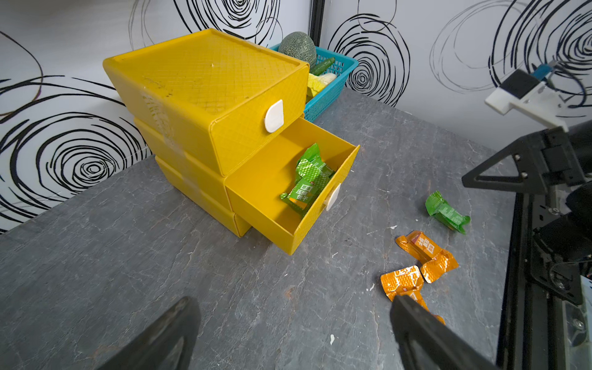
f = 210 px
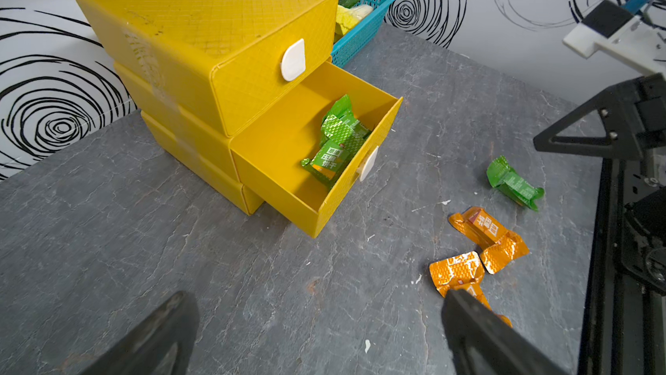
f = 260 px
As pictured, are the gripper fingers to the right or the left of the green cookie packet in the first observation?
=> Left
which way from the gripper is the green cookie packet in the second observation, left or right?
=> Right
